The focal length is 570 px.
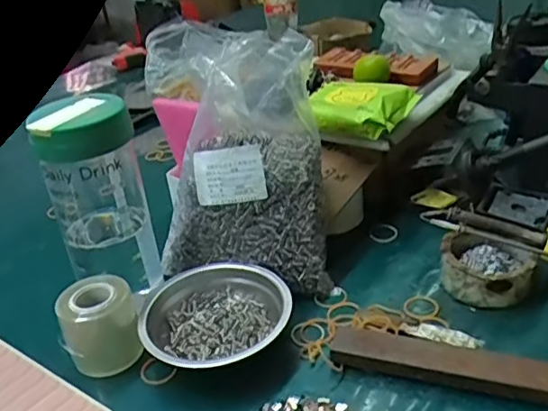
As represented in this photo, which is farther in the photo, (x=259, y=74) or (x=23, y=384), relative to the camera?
(x=259, y=74)

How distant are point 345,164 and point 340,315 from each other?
0.20m

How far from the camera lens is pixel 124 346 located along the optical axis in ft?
1.59

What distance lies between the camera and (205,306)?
0.53 metres

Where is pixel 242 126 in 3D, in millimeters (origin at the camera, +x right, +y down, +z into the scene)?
(-31, -80, 579)

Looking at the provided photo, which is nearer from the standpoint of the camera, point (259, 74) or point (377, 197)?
point (259, 74)

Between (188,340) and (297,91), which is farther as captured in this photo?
(297,91)

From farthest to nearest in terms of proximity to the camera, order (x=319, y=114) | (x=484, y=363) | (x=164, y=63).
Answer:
1. (x=164, y=63)
2. (x=319, y=114)
3. (x=484, y=363)

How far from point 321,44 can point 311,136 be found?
819mm

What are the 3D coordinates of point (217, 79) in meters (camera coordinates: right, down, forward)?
(-0.057, -0.127, 0.581)

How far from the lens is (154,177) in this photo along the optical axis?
912mm

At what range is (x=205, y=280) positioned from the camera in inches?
21.84

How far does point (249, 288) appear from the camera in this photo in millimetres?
543

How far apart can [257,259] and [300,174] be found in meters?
0.09

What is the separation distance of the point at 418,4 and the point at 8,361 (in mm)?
759

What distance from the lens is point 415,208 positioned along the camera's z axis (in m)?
0.67

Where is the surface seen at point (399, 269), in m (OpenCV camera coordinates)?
(0.126, 0.065, 0.577)

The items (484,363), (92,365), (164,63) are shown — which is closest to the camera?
(484,363)

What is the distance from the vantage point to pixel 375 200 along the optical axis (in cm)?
66.2

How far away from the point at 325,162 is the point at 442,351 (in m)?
0.29

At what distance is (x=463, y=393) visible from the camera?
428 millimetres

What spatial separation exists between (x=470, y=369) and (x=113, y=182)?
35.3cm

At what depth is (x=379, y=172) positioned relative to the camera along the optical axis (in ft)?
2.15
